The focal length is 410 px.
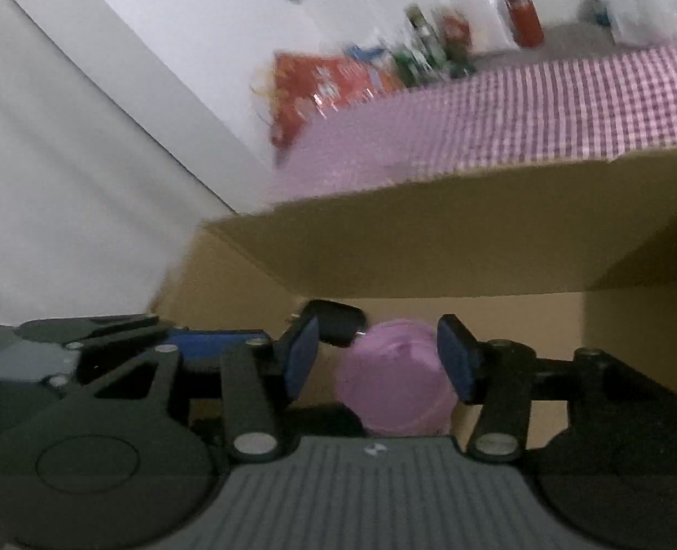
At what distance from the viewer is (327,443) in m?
0.062

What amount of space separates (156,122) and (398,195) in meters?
1.164

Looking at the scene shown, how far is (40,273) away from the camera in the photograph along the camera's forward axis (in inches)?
37.78

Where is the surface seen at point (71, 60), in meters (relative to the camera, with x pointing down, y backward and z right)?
(-0.594, -0.897, -0.814)

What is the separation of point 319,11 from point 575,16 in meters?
0.955

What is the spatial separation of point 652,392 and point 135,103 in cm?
130.0

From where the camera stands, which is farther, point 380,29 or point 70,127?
point 380,29

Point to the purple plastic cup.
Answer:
(396, 379)

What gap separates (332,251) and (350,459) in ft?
0.691

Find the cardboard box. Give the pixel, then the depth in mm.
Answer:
(480, 243), 211 mm

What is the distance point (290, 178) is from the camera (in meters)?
0.543

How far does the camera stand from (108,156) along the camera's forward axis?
3.524ft

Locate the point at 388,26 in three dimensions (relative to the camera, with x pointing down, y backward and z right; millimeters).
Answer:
(-912, -1308, 171)

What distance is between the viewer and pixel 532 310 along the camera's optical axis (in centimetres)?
23.6

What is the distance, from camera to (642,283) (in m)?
0.195

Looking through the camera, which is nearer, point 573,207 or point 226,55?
point 573,207

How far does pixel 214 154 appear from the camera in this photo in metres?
1.202

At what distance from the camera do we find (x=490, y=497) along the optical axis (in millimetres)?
48

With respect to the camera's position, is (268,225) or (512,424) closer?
(512,424)
